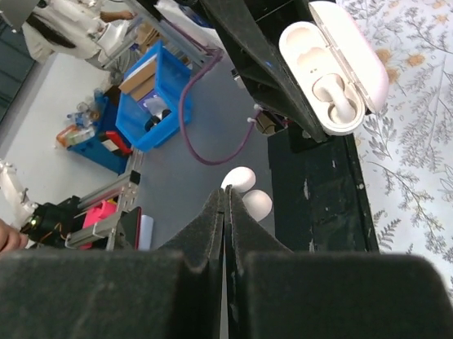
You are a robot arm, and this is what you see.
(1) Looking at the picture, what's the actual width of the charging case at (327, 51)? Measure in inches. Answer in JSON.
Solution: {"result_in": 1.5}
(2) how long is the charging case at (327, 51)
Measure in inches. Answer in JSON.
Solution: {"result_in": 2.3}
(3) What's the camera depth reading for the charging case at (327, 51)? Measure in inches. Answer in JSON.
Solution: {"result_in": 6.6}
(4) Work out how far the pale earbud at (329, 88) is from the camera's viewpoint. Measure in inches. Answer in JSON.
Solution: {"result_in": 6.3}
